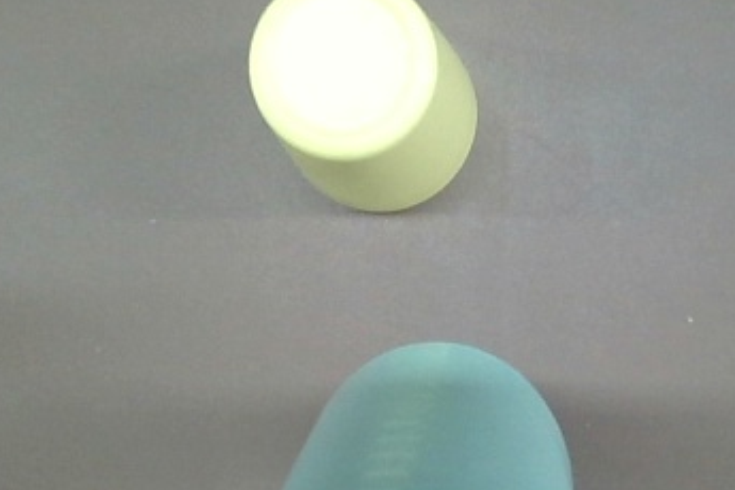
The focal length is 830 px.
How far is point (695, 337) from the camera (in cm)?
32.4
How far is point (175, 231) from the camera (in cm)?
32.9
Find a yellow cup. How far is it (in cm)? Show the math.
Pixel: (365, 96)
Opposite edges: (284, 143), (442, 34)
Size in pixels = sqrt((442 - 284)^2 + (143 - 34)^2) = 192 px
Actual size: about 5.8 cm
Distance from the camera = focal length * actual size / size in pixels = 830 * 5.8 / 192 = 25.1 cm
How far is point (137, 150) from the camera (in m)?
0.327
